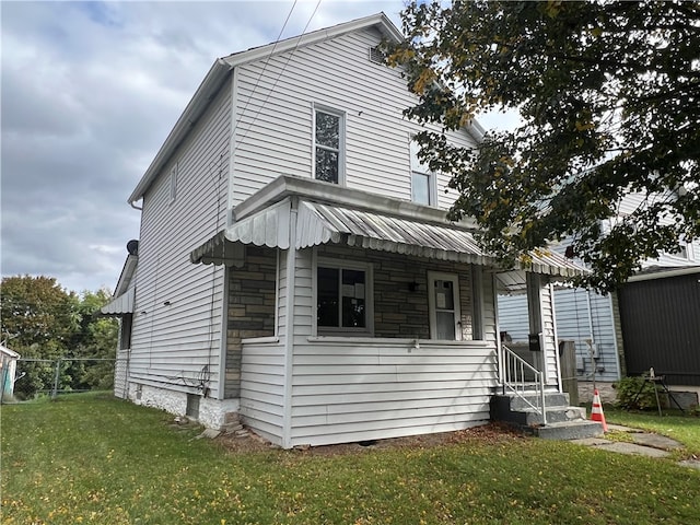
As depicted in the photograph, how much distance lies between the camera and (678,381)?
41.0ft

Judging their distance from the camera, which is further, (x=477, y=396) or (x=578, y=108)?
(x=477, y=396)

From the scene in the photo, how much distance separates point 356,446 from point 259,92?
6918 millimetres

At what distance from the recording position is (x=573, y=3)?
4348 millimetres

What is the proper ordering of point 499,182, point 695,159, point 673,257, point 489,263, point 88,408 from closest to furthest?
point 695,159
point 499,182
point 489,263
point 88,408
point 673,257

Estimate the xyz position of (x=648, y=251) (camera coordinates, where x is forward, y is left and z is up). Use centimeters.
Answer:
(568, -357, 14)

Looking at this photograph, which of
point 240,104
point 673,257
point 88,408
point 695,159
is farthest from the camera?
point 673,257

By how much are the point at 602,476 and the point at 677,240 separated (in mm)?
2988

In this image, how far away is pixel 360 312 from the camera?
8.84m

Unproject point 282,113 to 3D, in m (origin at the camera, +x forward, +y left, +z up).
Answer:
(9.73, 1.38, 3.06)

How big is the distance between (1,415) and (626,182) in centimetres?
1338

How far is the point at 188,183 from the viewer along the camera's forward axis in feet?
37.5

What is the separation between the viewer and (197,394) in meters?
9.12

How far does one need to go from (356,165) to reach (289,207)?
12.3ft

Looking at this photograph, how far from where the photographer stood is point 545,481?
17.2 ft

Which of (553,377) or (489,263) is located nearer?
(489,263)

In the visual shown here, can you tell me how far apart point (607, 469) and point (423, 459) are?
2.21 metres

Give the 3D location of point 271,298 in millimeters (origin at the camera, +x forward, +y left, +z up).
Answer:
(8625, 1422, -646)

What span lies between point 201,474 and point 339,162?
274 inches

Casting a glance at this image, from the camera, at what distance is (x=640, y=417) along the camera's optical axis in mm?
10812

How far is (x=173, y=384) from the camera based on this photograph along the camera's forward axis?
1076 centimetres

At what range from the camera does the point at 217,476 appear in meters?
5.31

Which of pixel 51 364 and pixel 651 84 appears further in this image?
pixel 51 364
